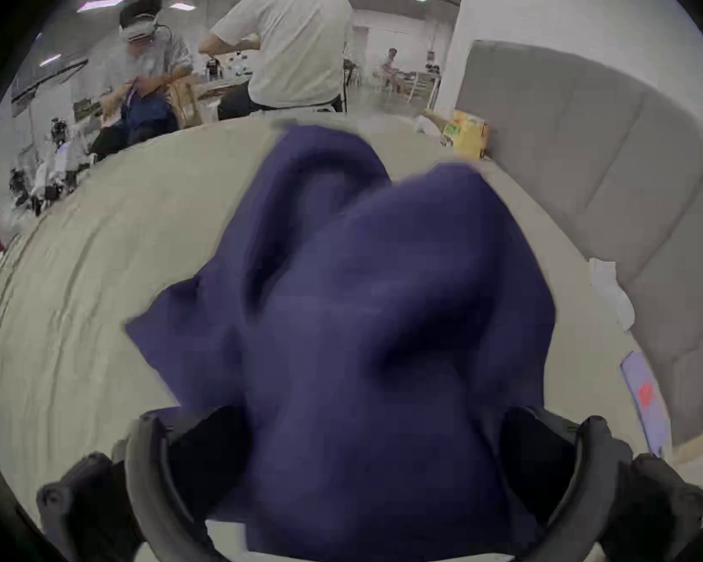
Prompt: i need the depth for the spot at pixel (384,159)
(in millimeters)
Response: 427 mm

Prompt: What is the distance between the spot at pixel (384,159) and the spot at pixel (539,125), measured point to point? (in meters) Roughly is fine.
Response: 0.38 m

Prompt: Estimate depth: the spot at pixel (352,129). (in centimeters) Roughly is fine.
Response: 56 cm

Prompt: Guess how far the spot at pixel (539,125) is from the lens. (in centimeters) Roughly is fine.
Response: 36 cm

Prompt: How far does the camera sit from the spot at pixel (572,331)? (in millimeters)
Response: 203 mm

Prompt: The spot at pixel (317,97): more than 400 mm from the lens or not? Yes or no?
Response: yes

